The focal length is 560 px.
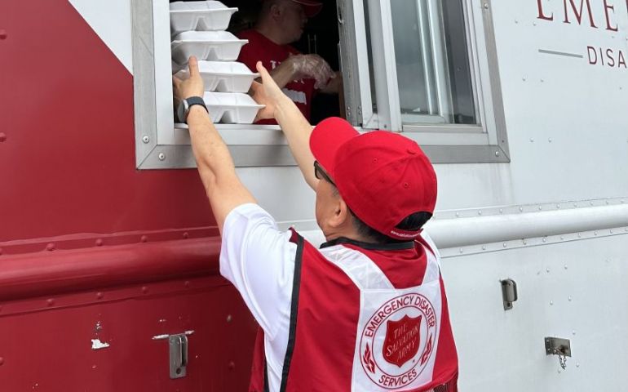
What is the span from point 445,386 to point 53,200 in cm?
104

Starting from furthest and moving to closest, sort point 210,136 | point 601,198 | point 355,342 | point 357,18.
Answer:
point 601,198
point 357,18
point 210,136
point 355,342

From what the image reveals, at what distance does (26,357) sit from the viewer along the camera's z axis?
1.27m

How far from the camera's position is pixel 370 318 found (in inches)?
46.5

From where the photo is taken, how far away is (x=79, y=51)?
1402 mm

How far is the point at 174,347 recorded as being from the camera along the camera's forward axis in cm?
143

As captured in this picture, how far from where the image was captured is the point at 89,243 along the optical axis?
1357mm

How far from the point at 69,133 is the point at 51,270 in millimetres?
334

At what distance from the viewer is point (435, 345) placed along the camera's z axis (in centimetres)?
133

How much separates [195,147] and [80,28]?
1.37ft

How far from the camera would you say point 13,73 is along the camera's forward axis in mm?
1315

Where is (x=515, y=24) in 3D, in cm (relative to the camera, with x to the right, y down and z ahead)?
(80, -69, 224)

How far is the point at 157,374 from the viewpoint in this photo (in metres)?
1.41

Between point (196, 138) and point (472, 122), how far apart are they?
3.83 ft

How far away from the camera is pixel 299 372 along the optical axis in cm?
114

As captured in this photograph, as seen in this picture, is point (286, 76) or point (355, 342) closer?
point (355, 342)

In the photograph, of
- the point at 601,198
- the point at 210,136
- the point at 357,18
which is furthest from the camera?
the point at 601,198

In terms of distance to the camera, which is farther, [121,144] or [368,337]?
[121,144]

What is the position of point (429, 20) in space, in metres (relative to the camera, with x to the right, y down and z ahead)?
(0.44, -0.67, 2.13)

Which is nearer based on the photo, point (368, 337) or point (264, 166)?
point (368, 337)

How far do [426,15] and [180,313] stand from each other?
1428mm

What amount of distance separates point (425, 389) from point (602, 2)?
84.5 inches

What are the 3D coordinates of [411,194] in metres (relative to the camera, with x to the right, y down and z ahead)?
(0.20, 0.00, 1.17)
